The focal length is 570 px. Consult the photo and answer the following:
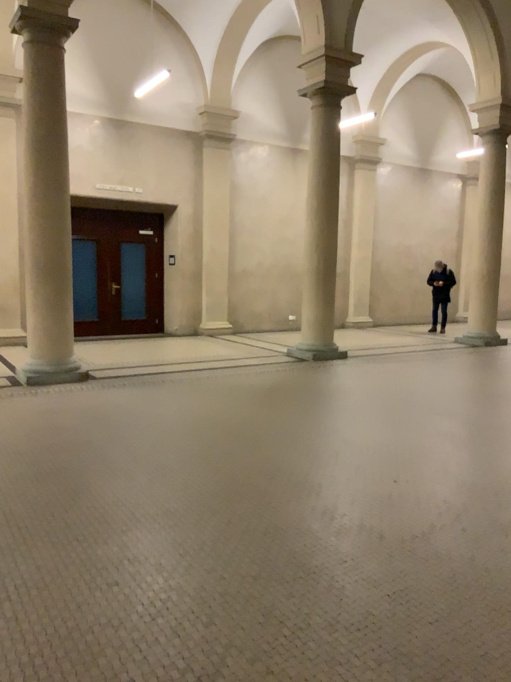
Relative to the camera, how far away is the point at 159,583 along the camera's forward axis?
250cm

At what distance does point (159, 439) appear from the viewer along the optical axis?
452cm

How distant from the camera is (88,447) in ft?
14.1

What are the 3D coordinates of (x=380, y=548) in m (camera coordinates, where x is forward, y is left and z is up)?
(2.85, -0.64, -1.08)

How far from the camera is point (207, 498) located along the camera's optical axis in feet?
11.2

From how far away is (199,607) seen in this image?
7.64ft

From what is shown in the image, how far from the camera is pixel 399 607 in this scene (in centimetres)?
237

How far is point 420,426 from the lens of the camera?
4.89 metres

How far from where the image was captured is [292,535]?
2.97m

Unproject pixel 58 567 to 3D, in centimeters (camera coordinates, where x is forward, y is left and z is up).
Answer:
(261, 90, -108)

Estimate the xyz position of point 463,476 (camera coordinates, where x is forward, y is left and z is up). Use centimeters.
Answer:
(384, -141, -97)

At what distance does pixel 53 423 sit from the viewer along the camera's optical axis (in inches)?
194

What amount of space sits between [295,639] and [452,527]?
1342mm

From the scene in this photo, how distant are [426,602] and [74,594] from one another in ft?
4.89

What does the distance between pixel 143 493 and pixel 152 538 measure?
1.95 ft

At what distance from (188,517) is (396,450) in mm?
1863
